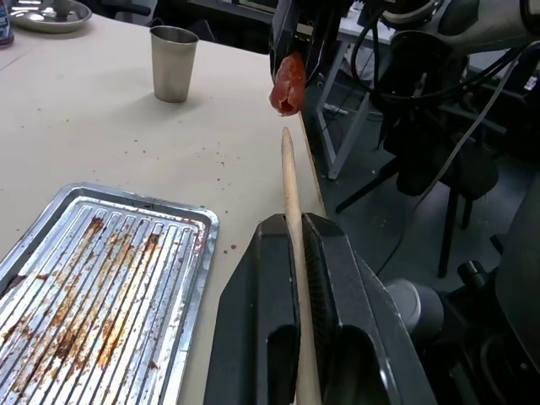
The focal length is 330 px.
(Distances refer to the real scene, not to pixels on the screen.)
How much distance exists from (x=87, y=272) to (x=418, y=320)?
37.5cm

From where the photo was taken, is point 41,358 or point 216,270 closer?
point 41,358

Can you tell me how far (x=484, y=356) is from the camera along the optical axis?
0.329 meters

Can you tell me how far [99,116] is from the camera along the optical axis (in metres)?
0.396

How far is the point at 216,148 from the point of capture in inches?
15.90

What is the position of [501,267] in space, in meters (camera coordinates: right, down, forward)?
(0.216, 0.058, 0.301)

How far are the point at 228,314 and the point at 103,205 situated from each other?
0.854 ft

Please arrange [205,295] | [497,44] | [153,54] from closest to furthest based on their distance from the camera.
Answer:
[205,295] < [497,44] < [153,54]

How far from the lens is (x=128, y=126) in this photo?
395 millimetres

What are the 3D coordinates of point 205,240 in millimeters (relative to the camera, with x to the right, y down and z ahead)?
(-53, 30, 284)

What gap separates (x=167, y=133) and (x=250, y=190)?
0.134 metres

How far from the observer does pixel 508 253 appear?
0.292 meters

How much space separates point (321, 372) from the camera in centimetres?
6.5

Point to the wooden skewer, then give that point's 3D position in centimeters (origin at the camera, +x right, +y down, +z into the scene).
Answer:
(290, 185), at (0.8, -0.7, 11.1)

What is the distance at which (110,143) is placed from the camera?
0.360 meters

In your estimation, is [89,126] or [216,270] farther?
[89,126]

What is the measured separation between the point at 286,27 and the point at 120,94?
32.4 cm

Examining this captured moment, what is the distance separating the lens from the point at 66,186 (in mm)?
285
